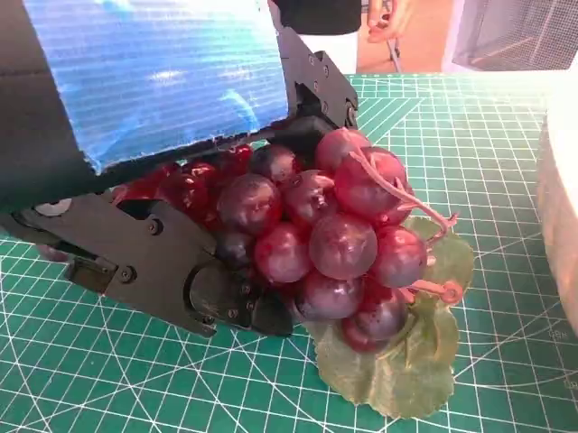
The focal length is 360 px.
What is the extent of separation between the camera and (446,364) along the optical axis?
0.370ft

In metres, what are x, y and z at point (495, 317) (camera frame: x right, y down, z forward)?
(0.078, 0.037, 0.132)

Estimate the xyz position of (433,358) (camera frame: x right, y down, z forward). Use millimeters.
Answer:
(47, 45, 114)

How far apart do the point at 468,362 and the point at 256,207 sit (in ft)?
0.30

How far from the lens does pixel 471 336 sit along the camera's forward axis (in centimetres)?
12.7

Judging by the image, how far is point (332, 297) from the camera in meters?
0.10

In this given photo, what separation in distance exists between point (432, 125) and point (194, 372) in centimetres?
19.8

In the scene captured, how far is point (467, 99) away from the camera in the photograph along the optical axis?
0.805 ft

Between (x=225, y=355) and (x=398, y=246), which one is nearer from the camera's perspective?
(x=398, y=246)

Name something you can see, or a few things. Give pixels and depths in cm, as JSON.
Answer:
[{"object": "green leaf", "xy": [411, 353], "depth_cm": 11.5}]

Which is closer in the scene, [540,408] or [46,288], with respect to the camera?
[540,408]

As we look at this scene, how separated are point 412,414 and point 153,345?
0.318ft

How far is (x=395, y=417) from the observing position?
110 millimetres

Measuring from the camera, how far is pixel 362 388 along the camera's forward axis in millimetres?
113

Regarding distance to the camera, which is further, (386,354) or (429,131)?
(429,131)

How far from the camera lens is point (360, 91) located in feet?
0.89

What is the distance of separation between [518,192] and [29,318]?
0.780ft

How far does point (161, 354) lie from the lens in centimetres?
13.5
